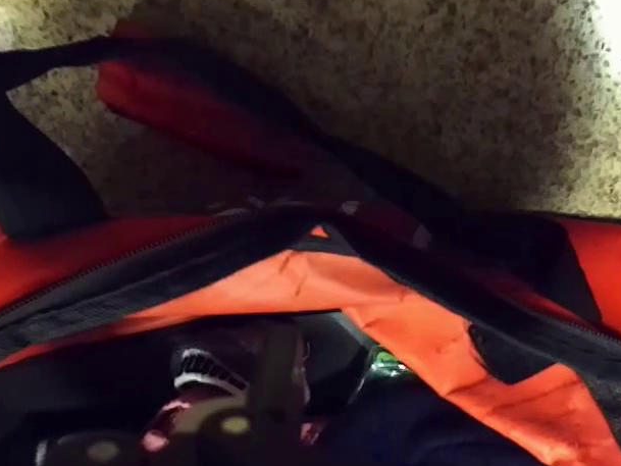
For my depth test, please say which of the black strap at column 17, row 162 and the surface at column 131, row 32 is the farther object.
the surface at column 131, row 32
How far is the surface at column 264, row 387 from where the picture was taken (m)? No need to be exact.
0.13 meters
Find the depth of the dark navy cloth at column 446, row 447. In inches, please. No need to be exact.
12 inches
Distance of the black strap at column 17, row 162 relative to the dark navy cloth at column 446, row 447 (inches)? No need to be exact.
8 inches
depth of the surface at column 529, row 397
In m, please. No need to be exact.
0.31 meters
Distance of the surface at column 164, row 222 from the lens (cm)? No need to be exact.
28 centimeters
